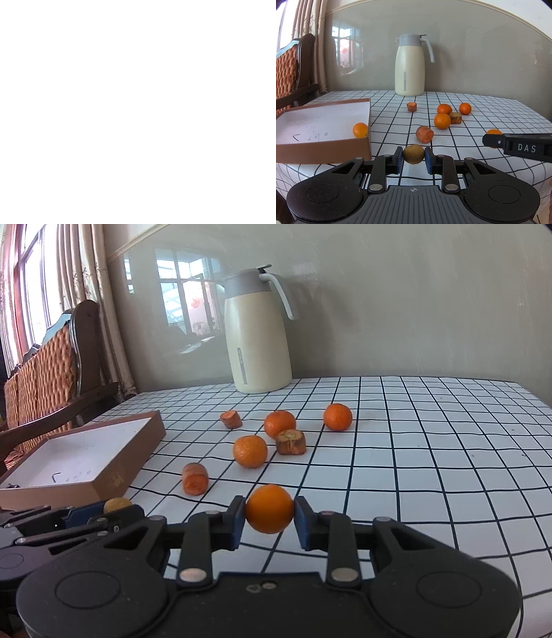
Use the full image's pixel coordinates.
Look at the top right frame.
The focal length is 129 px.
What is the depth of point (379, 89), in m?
0.674
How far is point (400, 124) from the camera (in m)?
0.316
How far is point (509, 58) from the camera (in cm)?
53.9
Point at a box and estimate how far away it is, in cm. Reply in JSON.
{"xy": [327, 146], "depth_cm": 16.0}
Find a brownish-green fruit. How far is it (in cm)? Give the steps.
Position in the image: (413, 154)
Opposite edges: (411, 144), (416, 164)
Size in the image = sqrt((416 - 411)^2 + (164 - 144)^2) = 21 px
Physical size ≈ 2.2 cm
Depth = focal length * physical size / size in the image = 129 * 2.2 / 21 = 13.5 cm
